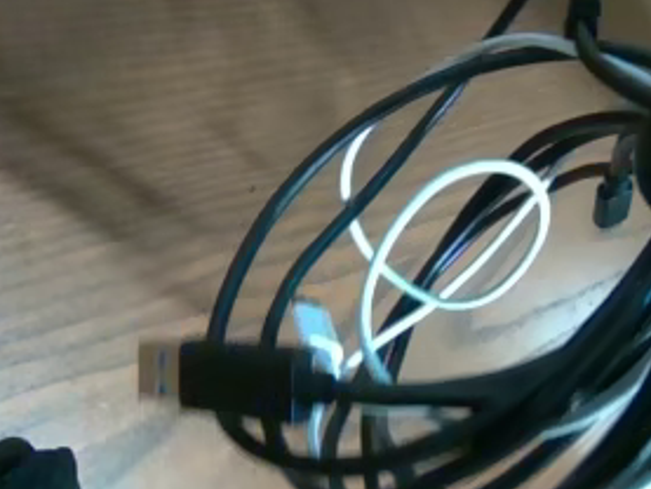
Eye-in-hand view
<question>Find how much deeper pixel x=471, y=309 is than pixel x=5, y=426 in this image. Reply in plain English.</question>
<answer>Relative to the camera, pixel x=471, y=309 is deeper than pixel x=5, y=426 by 5.3 inches.</answer>
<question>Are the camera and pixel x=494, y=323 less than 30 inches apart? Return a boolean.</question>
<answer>True</answer>
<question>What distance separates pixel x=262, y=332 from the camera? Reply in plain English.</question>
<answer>Seen from the camera, pixel x=262, y=332 lies at a depth of 11.1 inches.</answer>
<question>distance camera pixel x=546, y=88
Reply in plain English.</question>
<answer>From the viewpoint of this photo, pixel x=546, y=88 is 16.7 inches away.</answer>
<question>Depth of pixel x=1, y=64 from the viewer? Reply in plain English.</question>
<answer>The distance between the camera and pixel x=1, y=64 comes out to 9.6 inches.</answer>
